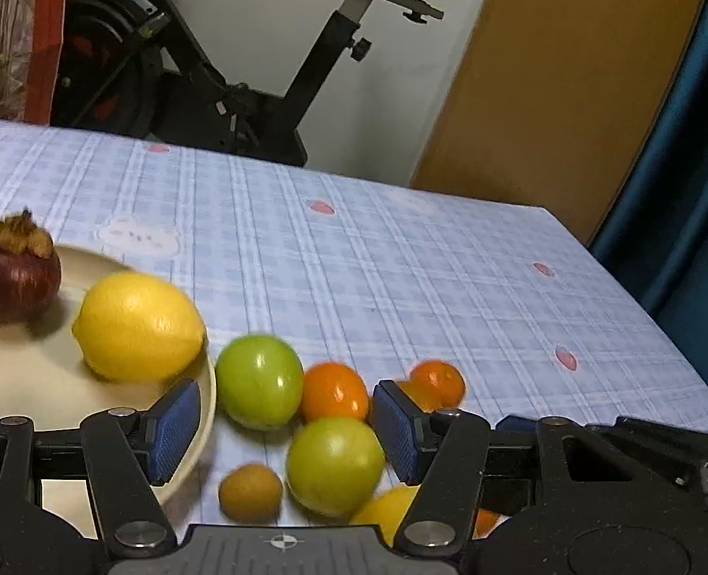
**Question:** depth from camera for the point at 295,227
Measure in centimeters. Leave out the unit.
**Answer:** 42.1

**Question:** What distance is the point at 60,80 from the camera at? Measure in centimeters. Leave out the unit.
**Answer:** 101.6

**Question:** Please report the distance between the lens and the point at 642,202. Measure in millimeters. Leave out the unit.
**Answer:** 673

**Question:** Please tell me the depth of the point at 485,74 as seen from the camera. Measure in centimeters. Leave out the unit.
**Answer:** 64.7

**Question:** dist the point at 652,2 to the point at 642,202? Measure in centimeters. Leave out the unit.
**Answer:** 31.1

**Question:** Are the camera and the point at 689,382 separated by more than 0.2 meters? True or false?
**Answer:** True.

